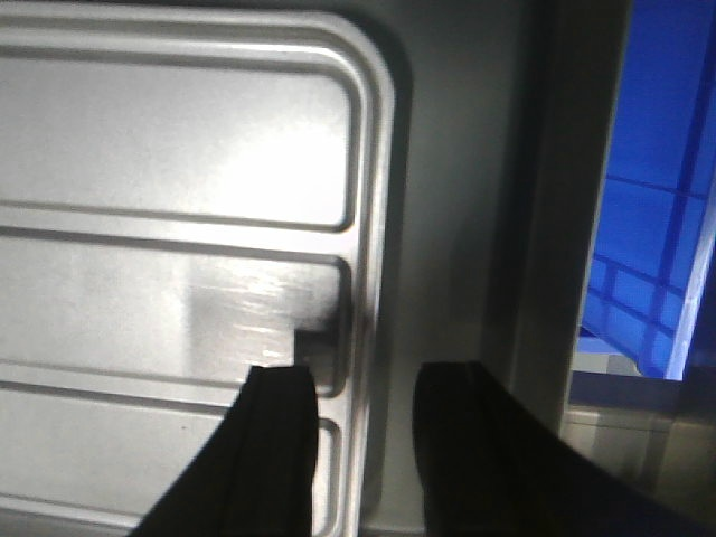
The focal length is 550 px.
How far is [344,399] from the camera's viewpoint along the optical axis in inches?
5.96

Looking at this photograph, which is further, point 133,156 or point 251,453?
point 133,156

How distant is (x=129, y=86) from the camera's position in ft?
0.461

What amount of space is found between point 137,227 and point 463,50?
9.5 cm

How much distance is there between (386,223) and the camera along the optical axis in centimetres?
14.4

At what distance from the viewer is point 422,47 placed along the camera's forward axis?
135 mm

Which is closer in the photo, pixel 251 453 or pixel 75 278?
pixel 251 453

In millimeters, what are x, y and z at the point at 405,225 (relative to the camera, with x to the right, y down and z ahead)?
(13, -6, 145)

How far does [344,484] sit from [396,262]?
6.6 centimetres

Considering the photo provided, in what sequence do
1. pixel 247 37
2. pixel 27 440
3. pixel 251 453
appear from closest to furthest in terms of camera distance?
pixel 251 453 < pixel 247 37 < pixel 27 440

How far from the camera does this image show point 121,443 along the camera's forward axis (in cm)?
16.2

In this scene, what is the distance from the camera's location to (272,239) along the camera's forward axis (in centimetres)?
14.4

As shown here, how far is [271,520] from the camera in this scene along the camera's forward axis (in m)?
0.070

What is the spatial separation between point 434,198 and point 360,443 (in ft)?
0.232

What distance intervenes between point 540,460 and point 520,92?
90 mm

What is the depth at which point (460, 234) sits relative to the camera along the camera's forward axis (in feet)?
0.475

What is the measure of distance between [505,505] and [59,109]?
0.138 metres

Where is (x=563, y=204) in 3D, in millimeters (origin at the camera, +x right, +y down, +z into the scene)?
(49, -11, 134)

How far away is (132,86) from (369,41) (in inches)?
2.40

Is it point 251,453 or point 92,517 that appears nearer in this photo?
point 251,453

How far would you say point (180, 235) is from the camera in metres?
0.147

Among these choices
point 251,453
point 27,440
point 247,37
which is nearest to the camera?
point 251,453

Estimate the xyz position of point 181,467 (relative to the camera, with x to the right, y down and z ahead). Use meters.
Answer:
(-0.051, 0.063, 0.162)
